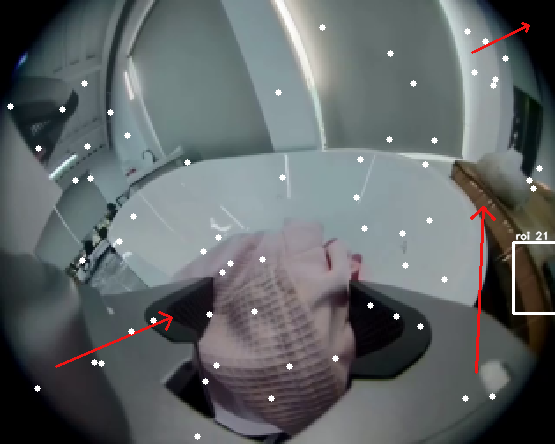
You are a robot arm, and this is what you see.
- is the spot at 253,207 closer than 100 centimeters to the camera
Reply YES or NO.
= YES
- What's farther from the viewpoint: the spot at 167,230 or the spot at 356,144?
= spot at 167,230
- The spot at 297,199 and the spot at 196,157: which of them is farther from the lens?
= spot at 196,157
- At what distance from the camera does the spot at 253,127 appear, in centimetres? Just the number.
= 69.4
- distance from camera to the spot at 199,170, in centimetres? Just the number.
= 75.5
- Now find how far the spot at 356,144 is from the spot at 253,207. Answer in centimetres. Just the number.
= 64.8
